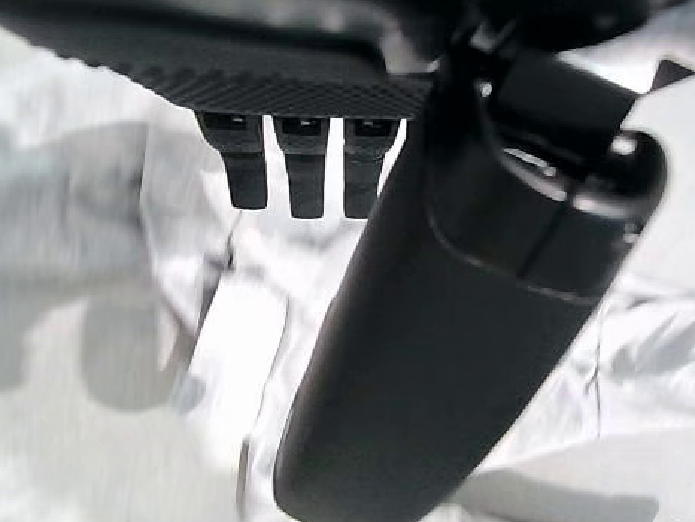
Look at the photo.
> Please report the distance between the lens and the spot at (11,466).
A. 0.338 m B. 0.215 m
B
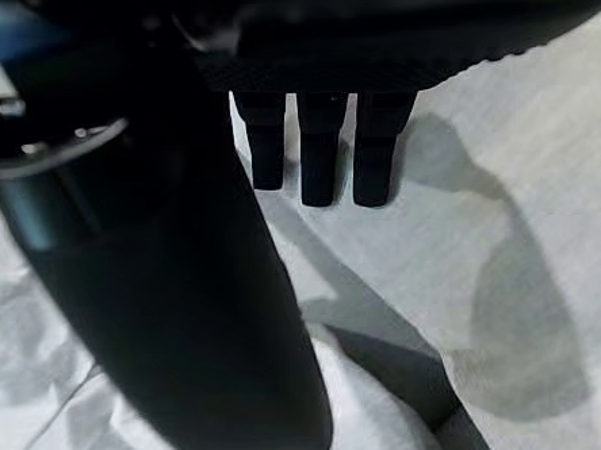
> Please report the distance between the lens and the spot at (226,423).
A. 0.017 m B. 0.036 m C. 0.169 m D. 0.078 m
D
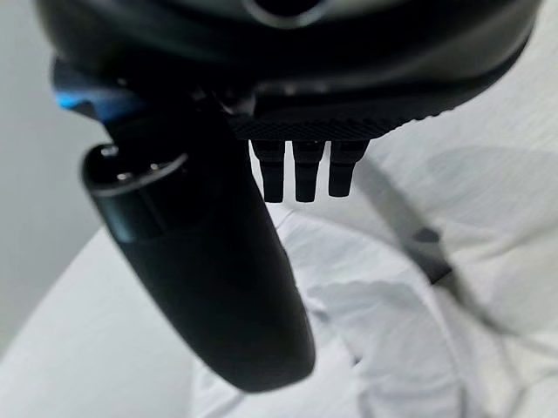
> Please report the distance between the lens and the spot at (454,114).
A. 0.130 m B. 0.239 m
B
